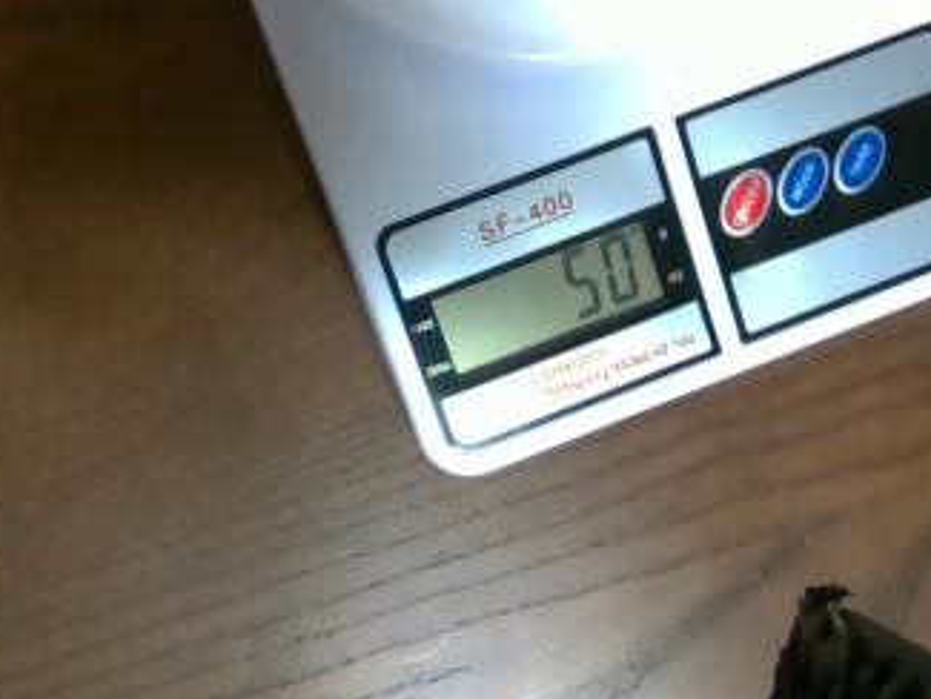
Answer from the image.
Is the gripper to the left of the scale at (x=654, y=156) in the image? yes
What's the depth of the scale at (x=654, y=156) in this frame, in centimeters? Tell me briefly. About 21 centimeters from the camera.
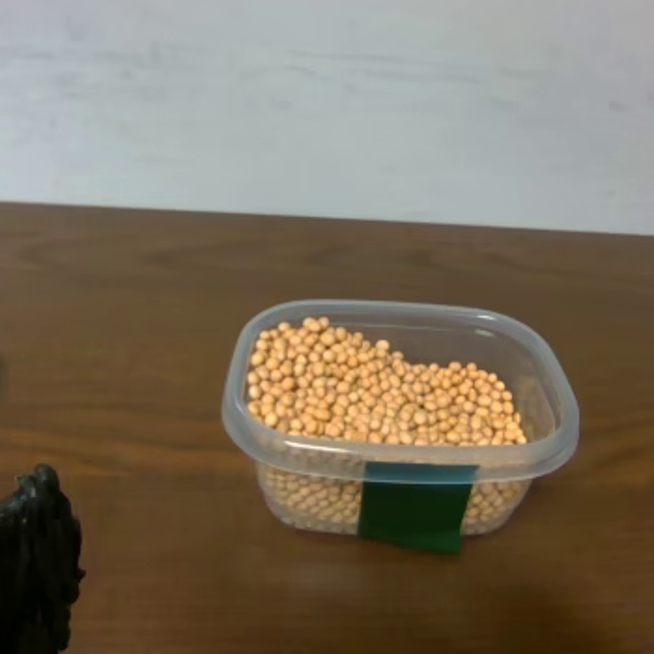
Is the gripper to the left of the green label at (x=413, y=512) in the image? yes
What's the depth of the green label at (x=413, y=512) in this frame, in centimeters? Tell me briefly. About 27 centimeters from the camera.
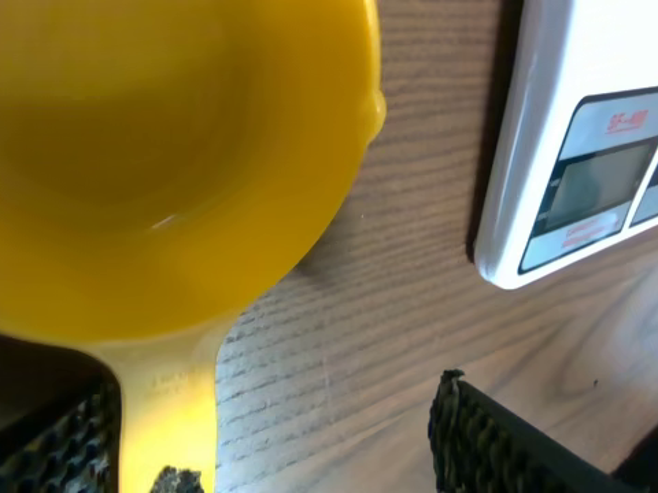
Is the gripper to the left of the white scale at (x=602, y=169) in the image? yes
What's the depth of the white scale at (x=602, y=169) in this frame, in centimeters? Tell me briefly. About 14 centimeters from the camera.
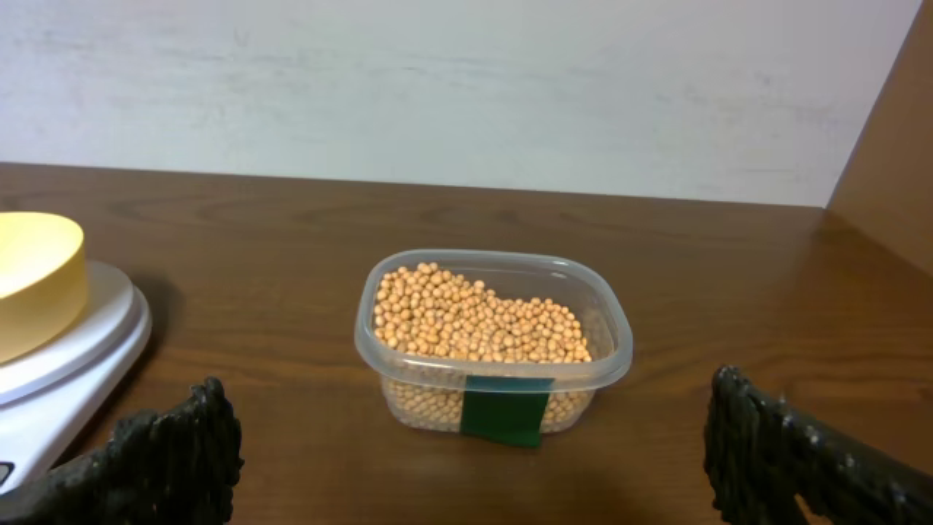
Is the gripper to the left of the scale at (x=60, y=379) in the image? no
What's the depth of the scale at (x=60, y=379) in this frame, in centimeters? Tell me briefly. About 27 centimeters from the camera.
